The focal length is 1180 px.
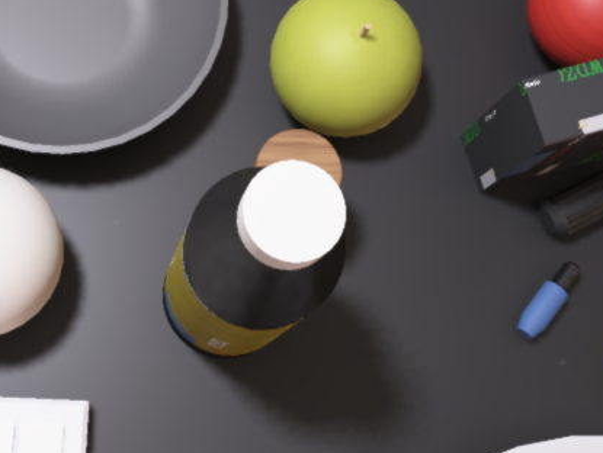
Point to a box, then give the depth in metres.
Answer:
[587, 112], 0.459 metres

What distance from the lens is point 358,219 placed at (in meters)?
0.515

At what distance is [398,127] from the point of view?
1.729 ft

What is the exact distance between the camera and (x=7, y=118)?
0.479 meters

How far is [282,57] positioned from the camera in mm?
479

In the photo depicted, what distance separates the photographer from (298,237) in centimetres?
33.8
